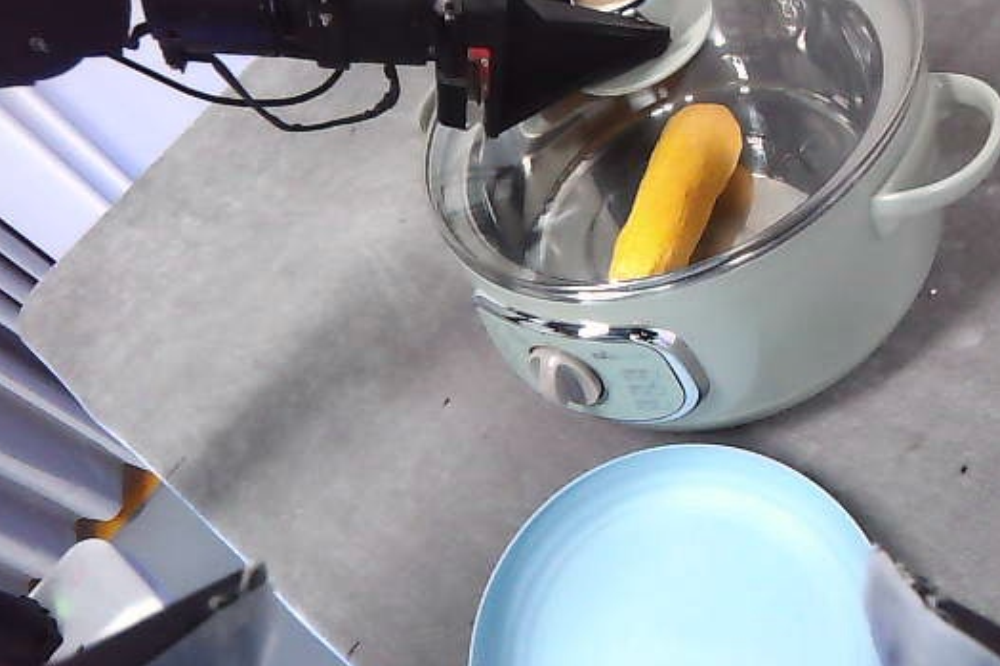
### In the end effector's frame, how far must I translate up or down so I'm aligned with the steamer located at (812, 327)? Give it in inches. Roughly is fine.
1 in down

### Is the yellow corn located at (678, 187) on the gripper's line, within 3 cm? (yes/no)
no

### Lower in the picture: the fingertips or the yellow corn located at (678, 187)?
the fingertips

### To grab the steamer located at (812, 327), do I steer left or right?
right

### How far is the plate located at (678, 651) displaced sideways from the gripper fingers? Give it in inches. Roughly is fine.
2 in right

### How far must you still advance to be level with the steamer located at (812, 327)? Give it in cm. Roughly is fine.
25 cm

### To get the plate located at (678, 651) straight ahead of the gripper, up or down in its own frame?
down

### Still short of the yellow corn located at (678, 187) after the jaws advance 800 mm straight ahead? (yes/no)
no

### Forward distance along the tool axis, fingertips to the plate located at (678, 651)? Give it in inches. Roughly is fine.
9 in

